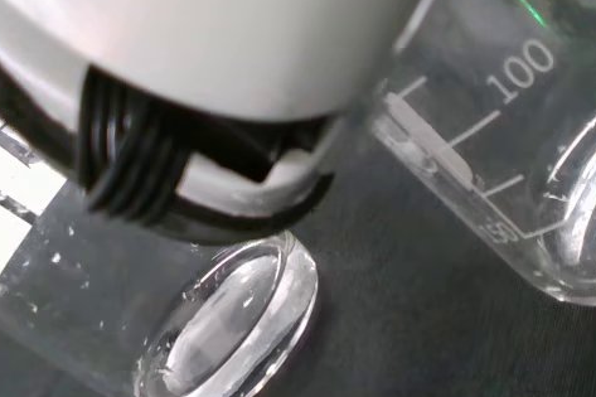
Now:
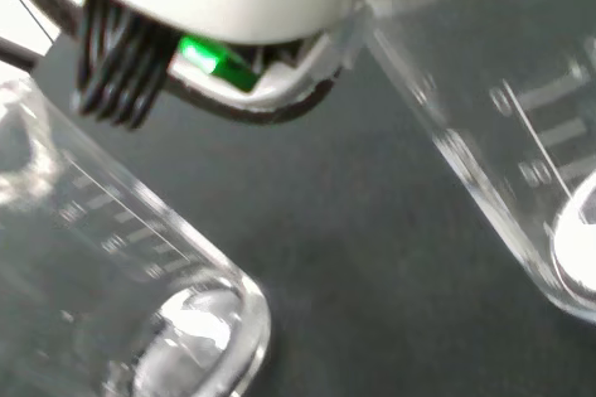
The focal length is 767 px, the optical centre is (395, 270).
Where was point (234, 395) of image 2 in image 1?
[270, 369]
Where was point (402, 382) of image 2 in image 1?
[465, 337]
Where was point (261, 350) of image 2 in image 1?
[303, 318]
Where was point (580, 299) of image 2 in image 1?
moved
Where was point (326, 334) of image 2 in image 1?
[378, 294]
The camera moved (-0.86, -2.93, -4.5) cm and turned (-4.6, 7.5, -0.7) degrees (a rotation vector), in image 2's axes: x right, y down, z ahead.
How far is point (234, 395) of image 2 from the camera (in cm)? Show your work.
Match in image 1: (270, 369)
Lens distortion: small
Without the rotation = (270, 369) rotated by (4.6, -7.5, 0.7) degrees = (164, 307)
Disparity in y = 307 − 395 = -88 px
Pixels from centre = 307 − 270 = 37 px
Depth = (focal length × move down − pixels from centre × move ahead) / disparity = (767 × (-2.93) − 37 × (-4.5)) / (-88) = (-2247.31 − (-166.5)) / (-88) = -2080.81 / (-88) = 23.6 cm
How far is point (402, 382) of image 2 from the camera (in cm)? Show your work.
Match in image 1: (465, 337)
Lens distortion: small
Without the rotation = (465, 337) rotated by (4.6, -7.5, 0.7) degrees = (364, 275)
Disparity in y = 275 − 382 = -107 px
Pixels from centre = 275 − 270 = 5 px
Depth = (focal length × move down − pixels from centre × move ahead) / disparity = (767 × (-2.93) − 5 × (-4.5)) / (-107) = (-2247.31 − (-22.5)) / (-107) = -2224.81 / (-107) = 20.8 cm
